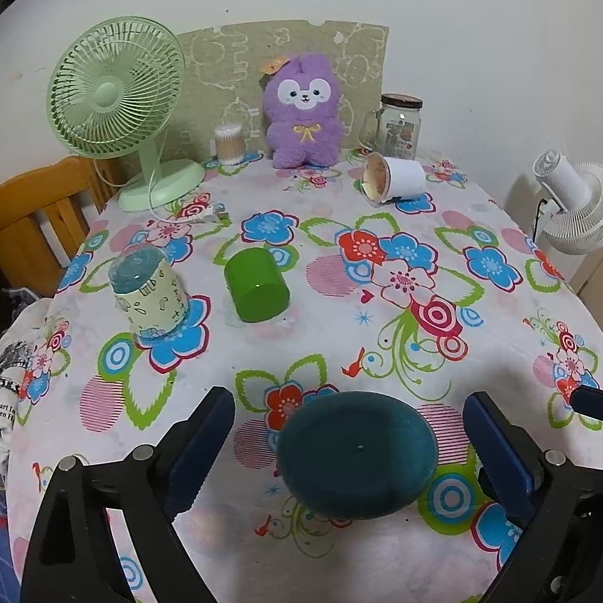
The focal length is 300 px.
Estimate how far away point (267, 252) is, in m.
0.270
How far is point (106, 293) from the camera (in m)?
0.280
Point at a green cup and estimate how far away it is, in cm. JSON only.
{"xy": [254, 279], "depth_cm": 24.2}
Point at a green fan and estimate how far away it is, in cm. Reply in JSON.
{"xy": [123, 119], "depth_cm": 26.0}
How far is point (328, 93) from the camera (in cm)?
43.2
